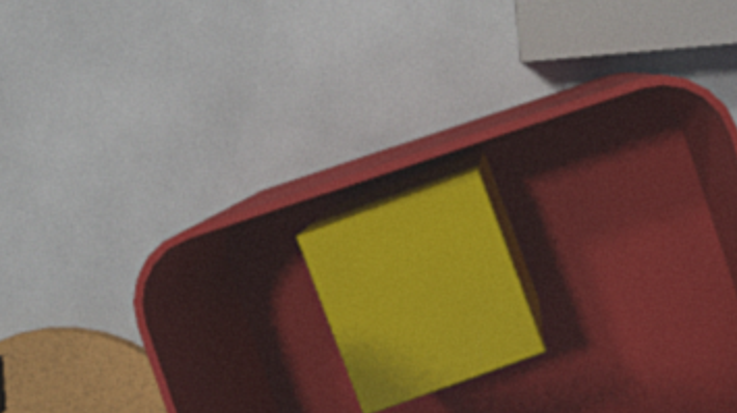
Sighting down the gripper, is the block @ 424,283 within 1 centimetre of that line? nope
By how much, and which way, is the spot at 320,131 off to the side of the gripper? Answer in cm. left by 4.4 centimetres
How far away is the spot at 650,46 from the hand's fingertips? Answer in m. ~0.131 metres
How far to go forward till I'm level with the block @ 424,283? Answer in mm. ~95 millimetres
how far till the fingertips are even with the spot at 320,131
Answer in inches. ~5.8 inches
